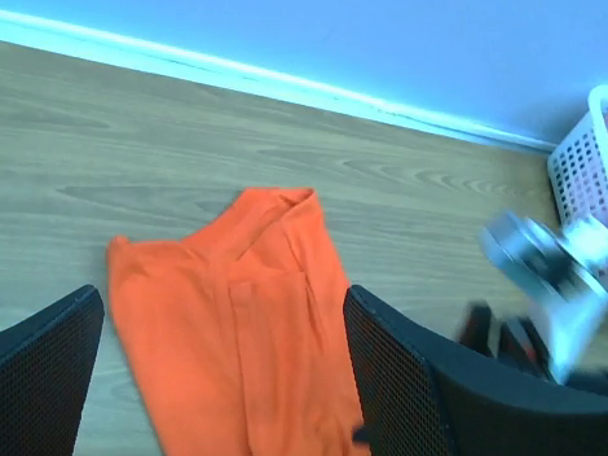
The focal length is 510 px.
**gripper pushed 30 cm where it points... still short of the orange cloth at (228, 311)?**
No.

